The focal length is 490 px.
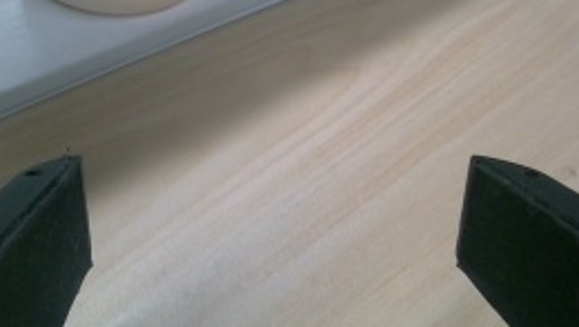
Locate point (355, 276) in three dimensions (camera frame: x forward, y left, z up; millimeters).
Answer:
(162, -21, -37)

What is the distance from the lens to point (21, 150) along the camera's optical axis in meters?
0.157

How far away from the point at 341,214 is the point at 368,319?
3.6 centimetres

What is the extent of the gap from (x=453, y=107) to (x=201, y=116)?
0.109 meters

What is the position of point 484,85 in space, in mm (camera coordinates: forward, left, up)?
(231, -87, 35)

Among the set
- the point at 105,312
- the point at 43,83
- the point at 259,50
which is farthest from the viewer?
the point at 259,50

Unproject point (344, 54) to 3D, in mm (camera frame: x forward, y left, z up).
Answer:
(221, -24, 49)

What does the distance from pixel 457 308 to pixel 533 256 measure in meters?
0.090

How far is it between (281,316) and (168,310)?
1.36 inches

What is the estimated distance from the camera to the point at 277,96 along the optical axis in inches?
7.80

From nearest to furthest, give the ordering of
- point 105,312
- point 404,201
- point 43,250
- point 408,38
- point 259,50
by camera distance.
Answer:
point 43,250 < point 105,312 < point 404,201 < point 259,50 < point 408,38

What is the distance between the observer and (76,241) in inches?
3.46

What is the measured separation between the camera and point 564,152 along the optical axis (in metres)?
0.218

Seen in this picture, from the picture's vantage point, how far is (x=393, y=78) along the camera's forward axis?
0.220 m

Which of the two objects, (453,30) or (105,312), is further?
(453,30)

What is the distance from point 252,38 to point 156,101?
56mm

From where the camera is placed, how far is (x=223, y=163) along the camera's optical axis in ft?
0.572

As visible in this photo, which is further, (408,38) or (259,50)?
(408,38)

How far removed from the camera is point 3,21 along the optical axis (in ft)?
0.548

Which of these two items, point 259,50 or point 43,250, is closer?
point 43,250

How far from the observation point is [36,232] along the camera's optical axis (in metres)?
0.072

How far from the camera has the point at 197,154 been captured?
17.4 centimetres

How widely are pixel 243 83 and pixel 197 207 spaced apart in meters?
0.061
